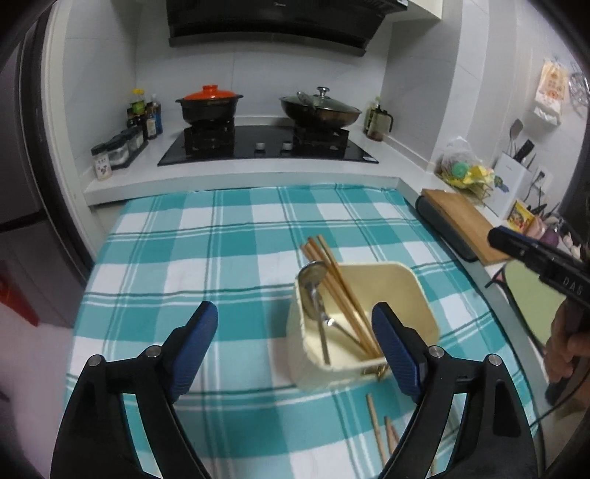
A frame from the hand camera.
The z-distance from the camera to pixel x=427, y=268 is 0.453 m.
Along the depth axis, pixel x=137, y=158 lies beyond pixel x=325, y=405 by 0.381 m.
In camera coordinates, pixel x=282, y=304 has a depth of 0.360 m.
